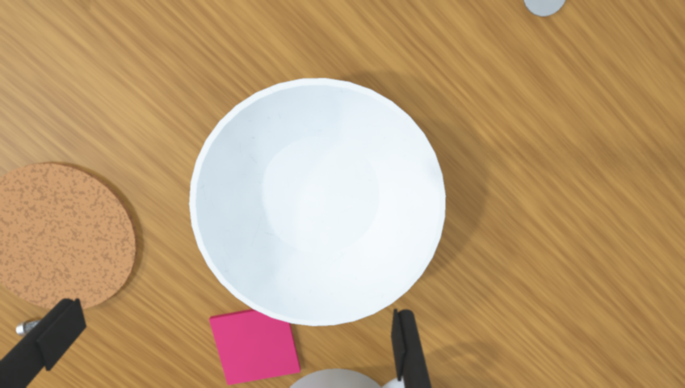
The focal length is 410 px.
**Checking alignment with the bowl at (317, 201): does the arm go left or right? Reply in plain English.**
That's right.

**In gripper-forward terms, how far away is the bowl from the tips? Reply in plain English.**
Estimated 14.4 centimetres.

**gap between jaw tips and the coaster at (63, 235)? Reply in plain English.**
My estimate: 20.5 centimetres.

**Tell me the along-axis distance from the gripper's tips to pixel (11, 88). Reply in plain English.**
15.5 centimetres forward.

